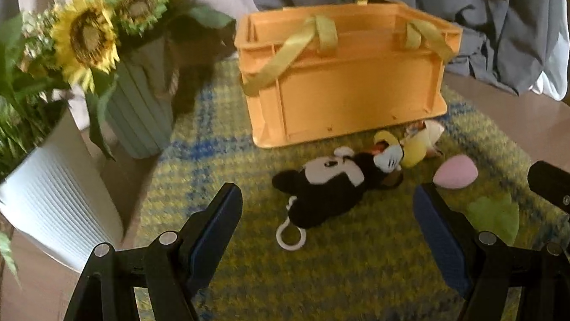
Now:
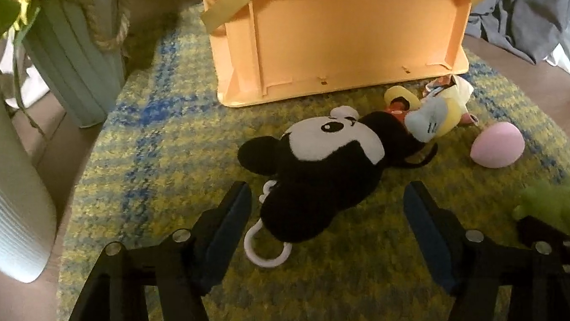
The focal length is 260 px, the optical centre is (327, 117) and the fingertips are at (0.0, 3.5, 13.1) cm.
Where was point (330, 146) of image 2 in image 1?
[329, 175]
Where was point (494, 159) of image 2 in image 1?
[451, 183]
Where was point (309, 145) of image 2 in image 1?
[317, 175]
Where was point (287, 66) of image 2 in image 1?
[303, 119]
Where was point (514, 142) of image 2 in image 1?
[468, 170]
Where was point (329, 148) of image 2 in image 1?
[328, 176]
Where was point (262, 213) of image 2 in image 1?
[289, 216]
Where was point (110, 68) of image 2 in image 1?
[164, 113]
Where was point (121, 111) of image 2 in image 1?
[175, 148]
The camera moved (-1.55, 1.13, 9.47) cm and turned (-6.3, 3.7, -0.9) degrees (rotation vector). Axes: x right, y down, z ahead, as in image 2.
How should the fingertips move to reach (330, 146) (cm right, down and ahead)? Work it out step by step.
Match in image 1: (329, 175)
Lens distortion: too large to triangulate
Depth: about 13.3 cm
Right of the camera = (x - centre x) * depth / focal length = (330 - 327) * 13.3 / 260 = 0.2 cm
Down from the camera = (y - centre y) * depth / focal length = (146 - 117) * 13.3 / 260 = 1.5 cm
From the fingertips = (right, down, depth) - fingertips = (0.2, 1.5, 13.3) - (0.0, 3.5, 13.1) = (0.2, -2.0, 0.2) cm
Between the fingers? no
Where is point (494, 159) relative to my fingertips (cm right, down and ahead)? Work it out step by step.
Match in image 1: (451, 183)
Lens distortion: too large to triangulate
Depth: about 17.3 cm
Right of the camera: about 13.2 cm
Down from the camera: about 3.3 cm
From the fingertips = (right, down, depth) - fingertips = (13.2, 3.3, 17.3) - (0.0, 3.5, 13.1) = (13.2, -0.2, 4.2) cm
Between the fingers? no
